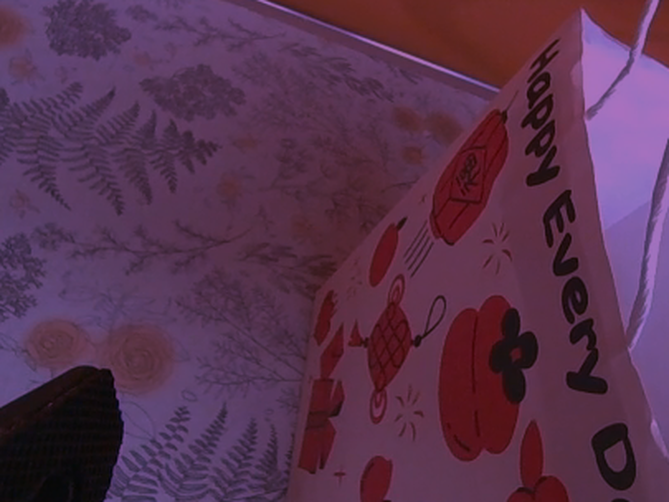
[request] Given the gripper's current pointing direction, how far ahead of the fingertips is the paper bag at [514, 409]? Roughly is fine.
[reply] 8 cm
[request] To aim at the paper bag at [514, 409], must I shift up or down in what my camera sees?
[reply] down
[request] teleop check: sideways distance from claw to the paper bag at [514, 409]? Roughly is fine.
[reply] 3 cm right
